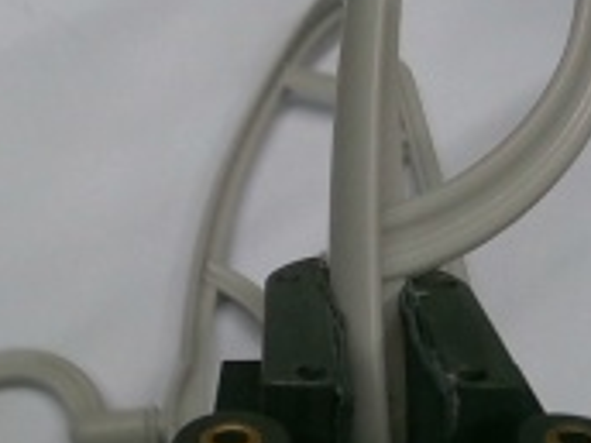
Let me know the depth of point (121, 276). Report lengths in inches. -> 10.7 in
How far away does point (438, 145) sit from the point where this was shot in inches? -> 12.6 in
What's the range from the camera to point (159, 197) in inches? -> 11.6 in
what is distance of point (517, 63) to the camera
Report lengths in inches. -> 14.0 in
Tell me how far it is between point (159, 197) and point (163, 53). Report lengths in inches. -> 3.4 in
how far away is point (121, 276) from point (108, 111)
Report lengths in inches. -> 3.4 in
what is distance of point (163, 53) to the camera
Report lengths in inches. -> 13.7 in
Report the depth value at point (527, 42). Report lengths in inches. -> 14.4 in
